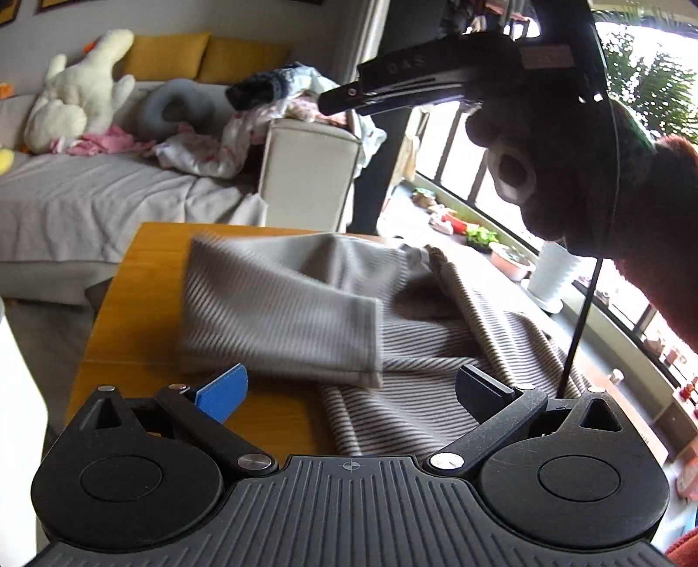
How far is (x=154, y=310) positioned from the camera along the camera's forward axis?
0.26 meters

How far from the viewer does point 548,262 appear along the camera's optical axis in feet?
5.51

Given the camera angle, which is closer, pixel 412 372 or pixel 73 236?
pixel 412 372

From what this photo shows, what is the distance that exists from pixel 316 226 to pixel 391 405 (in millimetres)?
712

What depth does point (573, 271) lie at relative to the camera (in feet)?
5.24

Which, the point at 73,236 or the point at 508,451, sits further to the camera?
the point at 73,236

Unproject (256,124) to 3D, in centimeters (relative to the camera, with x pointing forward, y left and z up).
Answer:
(73.2, 23.6, 41.4)

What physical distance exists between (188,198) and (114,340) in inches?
24.34

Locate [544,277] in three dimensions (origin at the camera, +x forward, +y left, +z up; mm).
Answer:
(1714, -1169, 65)

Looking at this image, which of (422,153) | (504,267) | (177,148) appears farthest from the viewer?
(422,153)

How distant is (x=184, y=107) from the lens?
0.99 m

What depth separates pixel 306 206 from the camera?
83.4cm

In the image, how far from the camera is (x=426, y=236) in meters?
2.40

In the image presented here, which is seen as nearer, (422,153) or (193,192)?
(193,192)

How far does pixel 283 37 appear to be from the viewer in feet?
3.89

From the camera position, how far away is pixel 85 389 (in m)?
0.17

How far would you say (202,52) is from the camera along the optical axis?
1063mm

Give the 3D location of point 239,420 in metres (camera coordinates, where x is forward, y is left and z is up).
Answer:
(0.195, 0.073, -0.087)

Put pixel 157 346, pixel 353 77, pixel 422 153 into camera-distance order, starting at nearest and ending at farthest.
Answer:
pixel 157 346 < pixel 353 77 < pixel 422 153

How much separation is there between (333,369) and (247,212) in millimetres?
649

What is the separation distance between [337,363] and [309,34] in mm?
1618

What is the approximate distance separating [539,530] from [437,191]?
3.62m

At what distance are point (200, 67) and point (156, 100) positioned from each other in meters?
0.32
